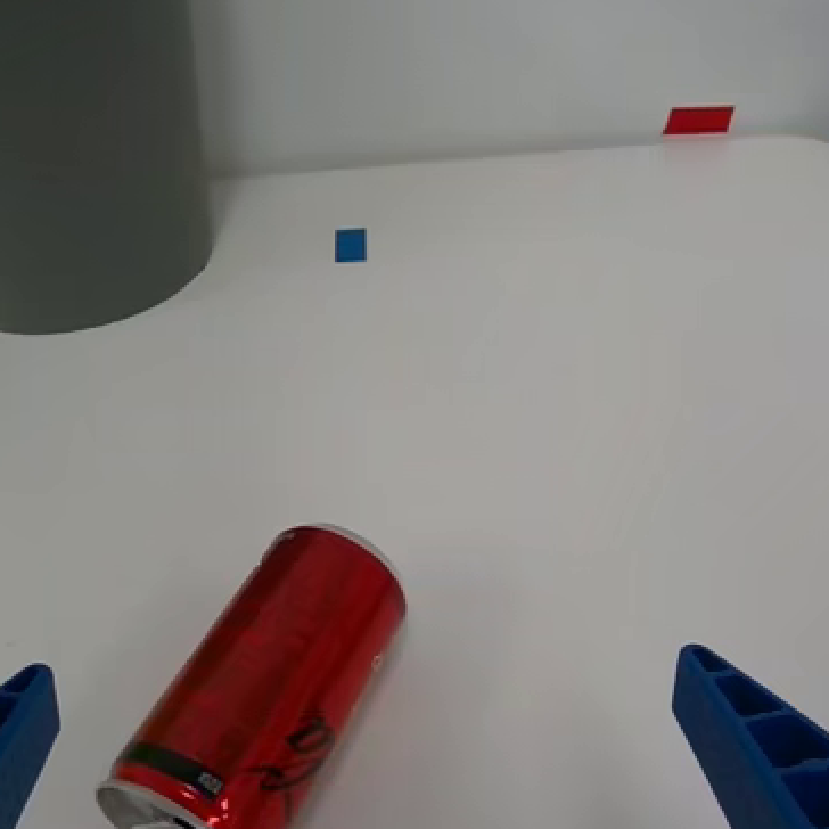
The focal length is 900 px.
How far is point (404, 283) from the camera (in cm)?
49.7
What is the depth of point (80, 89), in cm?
39.7
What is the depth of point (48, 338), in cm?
47.8
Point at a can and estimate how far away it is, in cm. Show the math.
Pixel: (260, 702)
Opposite edges: (189, 660), (338, 749)
Apparent size = sqrt((338 - 189)^2 + (749 - 660)^2) = 174 px
Actual size: about 5.2 cm
Distance = focal length * actual size / apparent size = 900 * 5.2 / 174 = 26.9 cm
